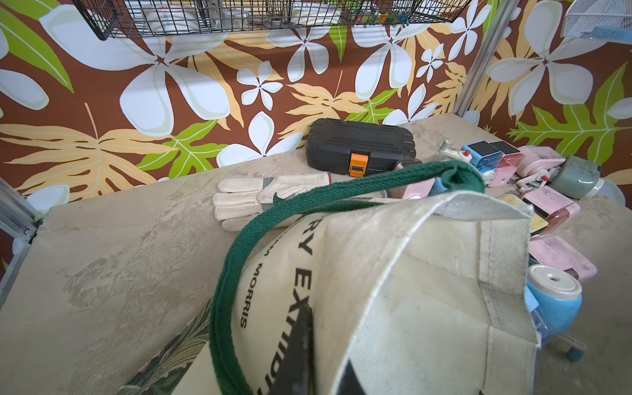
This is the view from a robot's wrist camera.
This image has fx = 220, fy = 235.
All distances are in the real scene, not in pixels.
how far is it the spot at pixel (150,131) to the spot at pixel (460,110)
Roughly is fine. 94cm
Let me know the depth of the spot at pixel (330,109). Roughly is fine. 58cm
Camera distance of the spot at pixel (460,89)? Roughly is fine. 76cm
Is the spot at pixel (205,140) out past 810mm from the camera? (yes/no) no
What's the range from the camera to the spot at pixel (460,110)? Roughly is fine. 80cm
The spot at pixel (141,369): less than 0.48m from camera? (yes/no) yes
